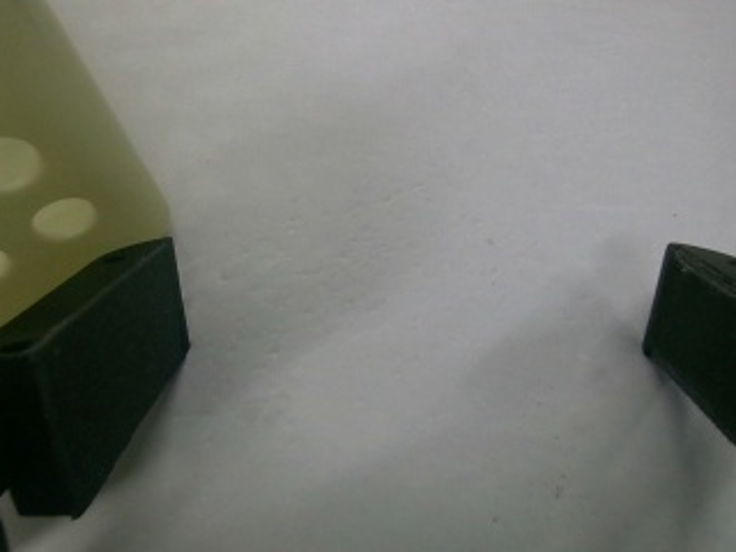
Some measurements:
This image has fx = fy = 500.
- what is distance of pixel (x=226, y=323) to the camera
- 9.9cm.
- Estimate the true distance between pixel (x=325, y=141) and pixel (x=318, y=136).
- 0.2cm.
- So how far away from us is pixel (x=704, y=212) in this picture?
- 10.8cm.
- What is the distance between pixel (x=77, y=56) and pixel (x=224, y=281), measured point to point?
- 7.7cm.
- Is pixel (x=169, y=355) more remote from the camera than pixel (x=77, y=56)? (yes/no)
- No.
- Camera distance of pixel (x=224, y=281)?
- 10.3cm.
